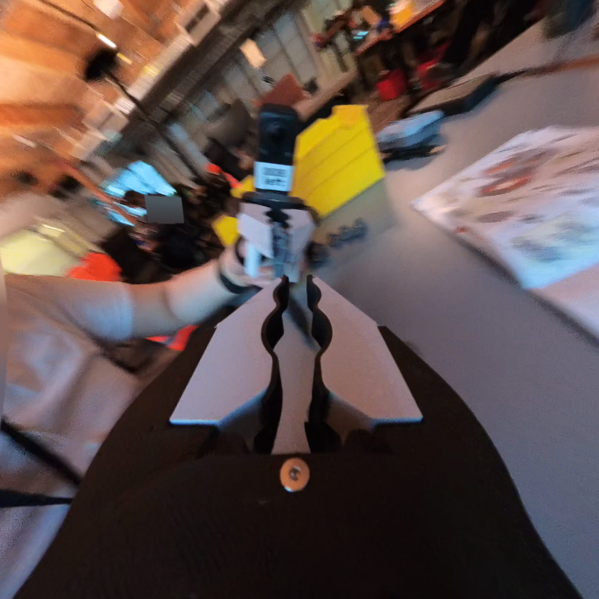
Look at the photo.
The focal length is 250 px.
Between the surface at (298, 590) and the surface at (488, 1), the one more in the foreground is the surface at (298, 590).
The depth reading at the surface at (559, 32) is 36.0 centimetres.
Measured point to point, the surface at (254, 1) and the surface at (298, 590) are 709.2 centimetres apart.
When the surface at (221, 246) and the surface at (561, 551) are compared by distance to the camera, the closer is the surface at (561, 551).
